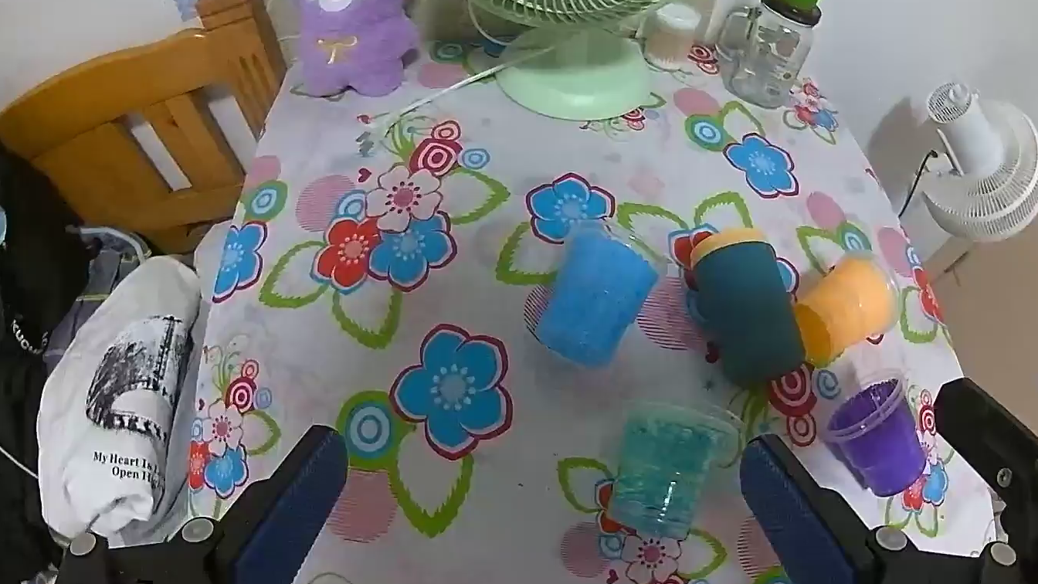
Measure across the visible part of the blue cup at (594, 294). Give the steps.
True size ≈ 6.0 cm
Edge pixels: (557, 272), (635, 318)
Size in the image = √((635 - 557)² + (318 - 272)²) = 91 px
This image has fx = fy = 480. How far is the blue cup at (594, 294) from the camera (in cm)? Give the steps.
Depth = focal length · true size / size in the image = 480 · 6.0 / 91 = 31.6 cm
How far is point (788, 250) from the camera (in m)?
0.397
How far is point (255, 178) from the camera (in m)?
0.411
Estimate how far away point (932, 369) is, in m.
0.344
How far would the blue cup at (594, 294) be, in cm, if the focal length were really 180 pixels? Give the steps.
Depth = focal length · true size / size in the image = 180 · 6.0 / 91 = 11.9 cm
